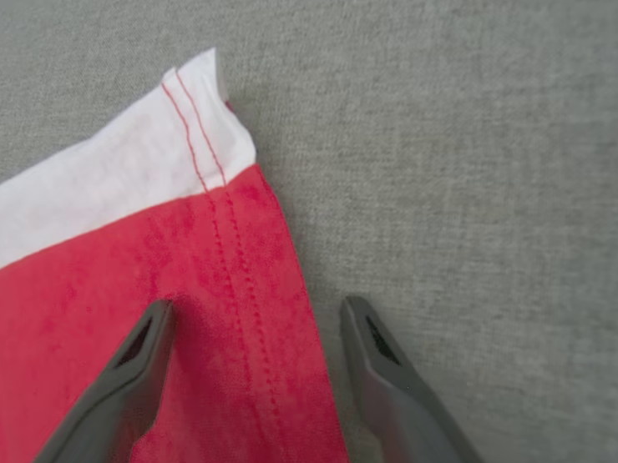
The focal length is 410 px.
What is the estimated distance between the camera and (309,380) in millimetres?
98

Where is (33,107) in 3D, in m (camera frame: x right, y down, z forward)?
(-0.123, -0.056, 0.167)

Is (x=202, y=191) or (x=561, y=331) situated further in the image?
(x=202, y=191)

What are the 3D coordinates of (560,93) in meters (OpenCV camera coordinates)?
(0.056, -0.031, 0.100)

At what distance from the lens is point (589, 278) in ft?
0.297

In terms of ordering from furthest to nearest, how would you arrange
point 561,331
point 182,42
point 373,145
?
point 182,42, point 373,145, point 561,331

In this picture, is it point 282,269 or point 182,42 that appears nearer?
point 282,269

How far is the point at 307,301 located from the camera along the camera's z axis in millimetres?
102

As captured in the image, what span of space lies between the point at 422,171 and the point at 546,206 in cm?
2.7

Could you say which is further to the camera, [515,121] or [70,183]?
[70,183]

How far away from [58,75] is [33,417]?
13.8 centimetres

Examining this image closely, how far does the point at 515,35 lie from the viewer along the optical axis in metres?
0.107

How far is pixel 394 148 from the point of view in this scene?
10.9 cm

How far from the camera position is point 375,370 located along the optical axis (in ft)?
0.267

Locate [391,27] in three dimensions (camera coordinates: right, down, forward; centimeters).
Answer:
(2.2, -5.6, 11.7)

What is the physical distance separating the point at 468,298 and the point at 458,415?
2.5 cm

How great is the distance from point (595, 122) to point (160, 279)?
113 millimetres

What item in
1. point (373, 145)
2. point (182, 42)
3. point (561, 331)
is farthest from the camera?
point (182, 42)

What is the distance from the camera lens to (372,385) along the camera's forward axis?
0.267ft

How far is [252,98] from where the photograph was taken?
127mm

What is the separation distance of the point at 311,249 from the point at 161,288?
0.149 ft

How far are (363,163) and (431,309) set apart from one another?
41 millimetres

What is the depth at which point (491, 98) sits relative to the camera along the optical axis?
0.341 ft
